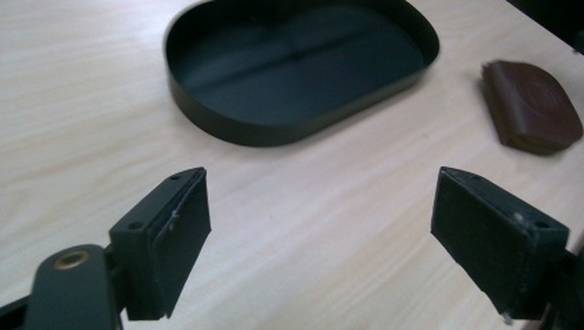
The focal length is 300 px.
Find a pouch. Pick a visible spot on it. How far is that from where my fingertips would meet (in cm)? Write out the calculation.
Where the fingertips would meet: pixel (317, 185), depth ≈ 11.4 cm
Pouch: pixel (530, 103), depth ≈ 29.8 cm
Forward = object depth - fingertip depth = 29.8 - 11.4 = 18.4 cm
Right of the fingertips ≈ 23.0 cm
Down from the fingertips ≈ -6.9 cm
Total distance = √(forward² + right² + down²) = √(18.4² + 23.0² + (-6.9)²) = 30.3 cm
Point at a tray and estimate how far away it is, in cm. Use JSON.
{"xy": [276, 131], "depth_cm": 21.8}
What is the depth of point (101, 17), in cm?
27.0
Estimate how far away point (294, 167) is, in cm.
23.3
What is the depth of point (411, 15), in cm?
35.4
